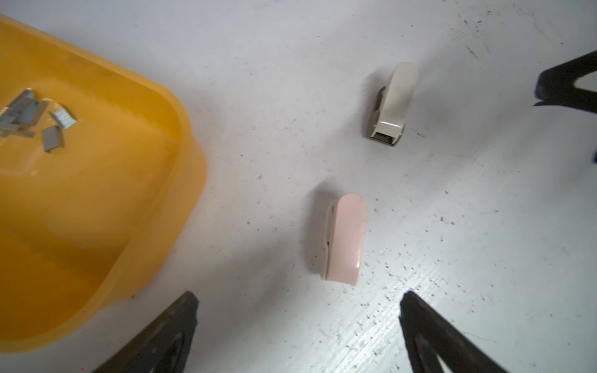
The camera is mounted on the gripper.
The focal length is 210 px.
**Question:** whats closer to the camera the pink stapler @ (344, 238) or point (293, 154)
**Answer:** pink stapler @ (344, 238)

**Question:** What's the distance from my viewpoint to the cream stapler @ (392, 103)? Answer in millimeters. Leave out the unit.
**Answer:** 186

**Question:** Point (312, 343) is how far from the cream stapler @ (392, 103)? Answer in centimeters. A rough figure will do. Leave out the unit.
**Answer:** 20

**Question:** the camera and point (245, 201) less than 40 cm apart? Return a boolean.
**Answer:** True

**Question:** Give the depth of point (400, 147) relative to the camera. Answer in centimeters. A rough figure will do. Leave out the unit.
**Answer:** 21

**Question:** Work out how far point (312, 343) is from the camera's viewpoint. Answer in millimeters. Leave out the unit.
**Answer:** 166

